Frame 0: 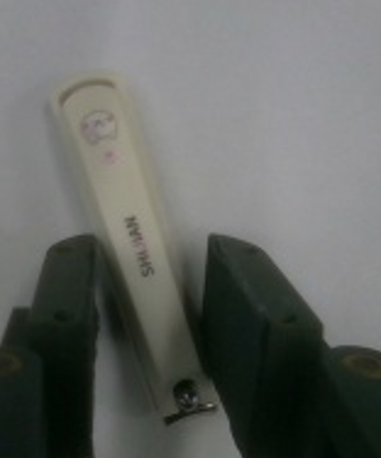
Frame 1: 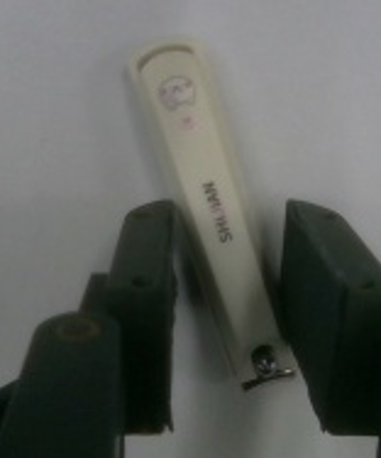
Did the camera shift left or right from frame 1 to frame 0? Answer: right
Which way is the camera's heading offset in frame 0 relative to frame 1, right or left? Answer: right
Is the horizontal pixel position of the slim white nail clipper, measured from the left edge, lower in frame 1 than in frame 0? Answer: no
